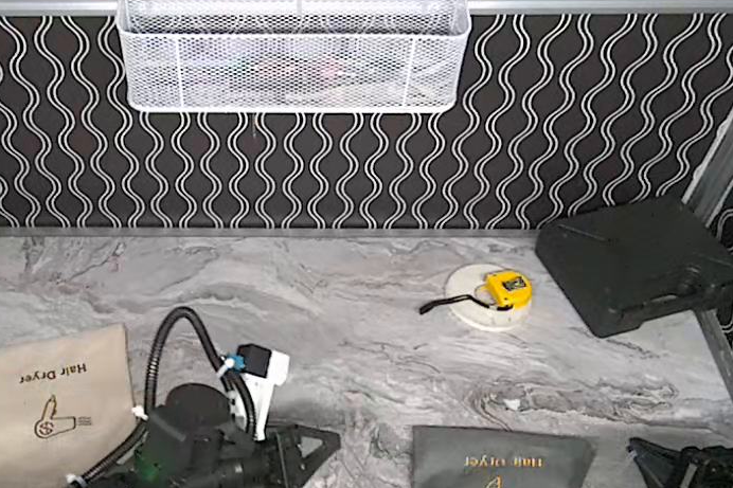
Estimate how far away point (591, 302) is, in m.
1.097
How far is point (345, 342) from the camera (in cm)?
110.2
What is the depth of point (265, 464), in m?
0.746
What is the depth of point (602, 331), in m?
1.097
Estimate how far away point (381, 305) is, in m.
1.145
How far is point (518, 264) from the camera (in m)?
1.193
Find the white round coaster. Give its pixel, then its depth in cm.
(468, 279), 116.8 cm
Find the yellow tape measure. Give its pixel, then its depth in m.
(511, 289), 1.128 m
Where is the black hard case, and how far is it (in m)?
(665, 255), 1.143 m
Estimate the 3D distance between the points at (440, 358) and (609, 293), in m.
0.249
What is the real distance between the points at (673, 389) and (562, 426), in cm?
17.2
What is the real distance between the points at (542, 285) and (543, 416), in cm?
23.1
